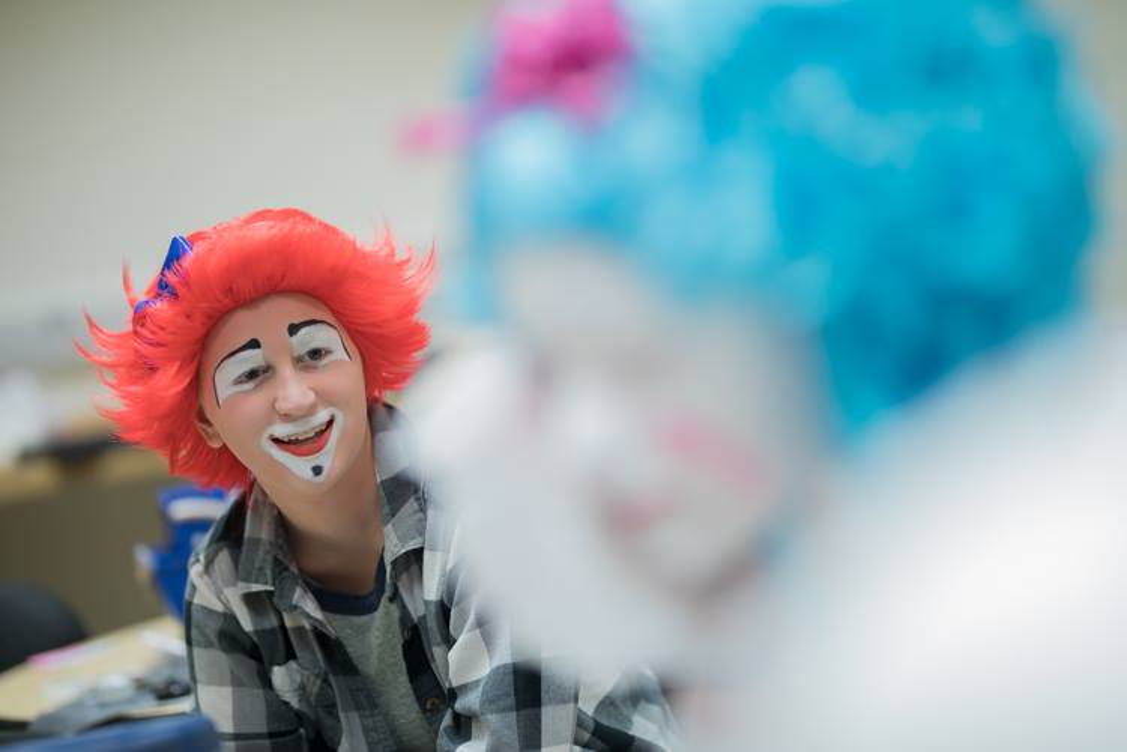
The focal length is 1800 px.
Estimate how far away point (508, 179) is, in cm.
124.7
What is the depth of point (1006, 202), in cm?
118.2
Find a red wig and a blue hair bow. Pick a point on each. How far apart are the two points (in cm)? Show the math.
Red wig: pixel (235, 285), depth ≈ 178.4 cm
Blue hair bow: pixel (166, 268), depth ≈ 178.7 cm
Offset in the image plane ≈ 7.1 cm
Depth offset = 178.7 − 178.4 = 0.3 cm
Distance = √(offset in the image plane² + depth offset²) = √(7.1² + 0.3²) = 7.1 cm
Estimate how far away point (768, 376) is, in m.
1.213
